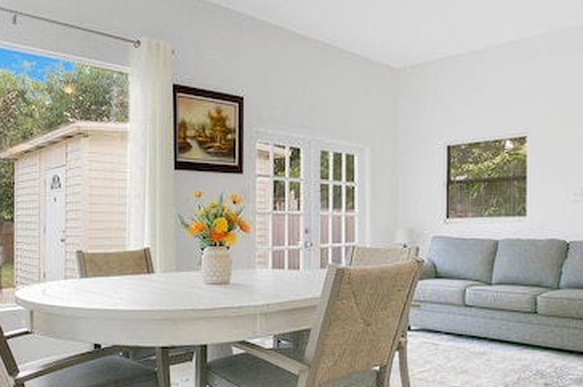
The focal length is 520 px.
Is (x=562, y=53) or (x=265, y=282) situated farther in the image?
(x=562, y=53)

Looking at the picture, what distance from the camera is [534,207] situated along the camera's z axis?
5.39 metres

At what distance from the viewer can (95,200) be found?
12.2ft

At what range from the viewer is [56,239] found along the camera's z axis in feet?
11.5

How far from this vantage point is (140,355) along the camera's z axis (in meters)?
2.27

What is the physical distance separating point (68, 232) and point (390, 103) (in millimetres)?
4051

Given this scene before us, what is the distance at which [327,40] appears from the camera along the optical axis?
529 centimetres

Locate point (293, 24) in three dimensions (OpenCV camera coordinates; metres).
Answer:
(0.00, -1.50, 4.82)

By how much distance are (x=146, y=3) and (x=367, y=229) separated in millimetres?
3322

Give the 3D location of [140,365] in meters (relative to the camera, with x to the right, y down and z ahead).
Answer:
(-0.58, 0.66, 1.88)

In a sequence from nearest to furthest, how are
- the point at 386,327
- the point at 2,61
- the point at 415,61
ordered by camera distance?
the point at 386,327
the point at 2,61
the point at 415,61

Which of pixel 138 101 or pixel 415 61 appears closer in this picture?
pixel 138 101

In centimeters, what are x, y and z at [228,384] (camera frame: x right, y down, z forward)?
(-23, 70, 182)

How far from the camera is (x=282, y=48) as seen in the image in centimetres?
489

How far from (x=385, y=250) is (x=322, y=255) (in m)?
2.40

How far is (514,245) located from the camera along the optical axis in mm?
5055

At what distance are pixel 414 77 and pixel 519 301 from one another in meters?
2.99

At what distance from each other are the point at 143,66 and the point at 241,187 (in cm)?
132

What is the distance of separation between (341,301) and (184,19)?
3.16 meters

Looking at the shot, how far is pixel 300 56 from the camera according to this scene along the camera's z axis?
200 inches

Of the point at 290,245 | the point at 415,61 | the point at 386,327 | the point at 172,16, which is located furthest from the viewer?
the point at 415,61

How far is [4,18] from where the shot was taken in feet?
10.2

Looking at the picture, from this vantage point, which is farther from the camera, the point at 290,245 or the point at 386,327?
the point at 290,245
